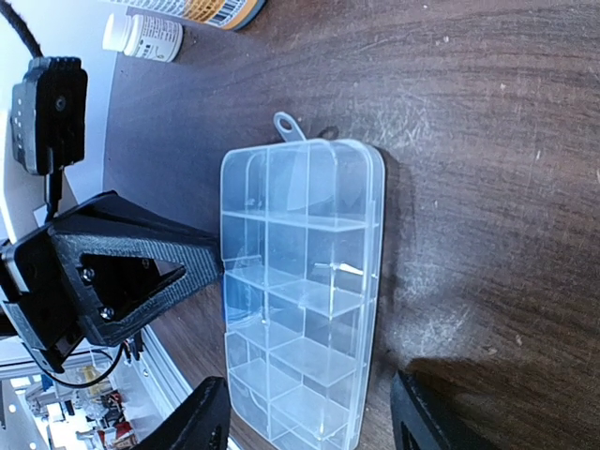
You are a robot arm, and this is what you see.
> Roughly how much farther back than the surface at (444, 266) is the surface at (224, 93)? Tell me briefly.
Something like 7.8 centimeters.
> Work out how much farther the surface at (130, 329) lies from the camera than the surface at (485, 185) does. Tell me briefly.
By about 5.4 centimeters.
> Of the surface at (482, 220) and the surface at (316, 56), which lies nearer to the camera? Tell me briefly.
The surface at (482, 220) is in front.
